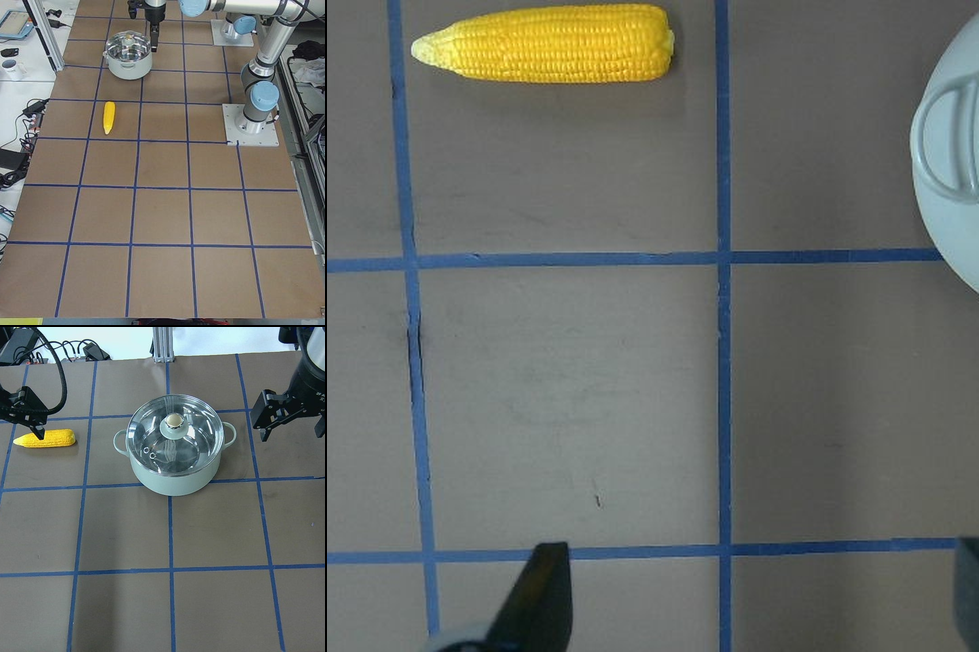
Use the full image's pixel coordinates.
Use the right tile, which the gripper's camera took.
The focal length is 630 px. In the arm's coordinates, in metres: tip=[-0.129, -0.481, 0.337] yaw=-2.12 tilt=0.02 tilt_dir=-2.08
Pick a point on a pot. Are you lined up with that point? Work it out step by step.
Pot: pixel (975, 230)
Going straight down, the gripper lands at: (716, 357)
Offset right in the image ≈ 0.156 m
Offset up in the image ≈ 0.093 m
Image right, in the arm's axes = (cos(yaw), sin(yaw)) = (cos(-2.12), sin(-2.12)) = (-0.522, -0.853)
Image up, in the arm's axes = (-sin(yaw), cos(yaw)) = (0.853, -0.522)
Move = offset right * image right + offset up * image up = 0.156 * (-0.522, -0.853) + 0.093 * (0.853, -0.522) = (-0.002, -0.182) m
Goal = tip + move = (-0.129, -0.481) + (-0.002, -0.182) = (-0.131, -0.663) m
Length of the move = sqrt((-0.002)^2 + (-0.182)^2) = 0.182 m
Lined up (within 0.02 m)? 0.182 >= 0.02, so no
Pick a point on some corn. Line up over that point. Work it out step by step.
Corn: pixel (549, 45)
Going straight down, the gripper lands at: (716, 357)
Offset right in the image ≈ -0.114 m
Offset up in the image ≈ 0.220 m
Image right, in the arm's axes = (cos(yaw), sin(yaw)) = (cos(-2.12), sin(-2.12)) = (-0.522, -0.853)
Image up, in the arm's axes = (-sin(yaw), cos(yaw)) = (0.853, -0.522)
Move = offset right * image right + offset up * image up = -0.114 * (-0.522, -0.853) + 0.220 * (0.853, -0.522) = (0.247, -0.018) m
Goal = tip + move = (-0.129, -0.481) + (0.247, -0.018) = (0.118, -0.499) m
Length of the move = sqrt(0.247^2 + (-0.018)^2) = 0.248 m
Lined up already (within 0.02 m)? 0.248 >= 0.02, so no
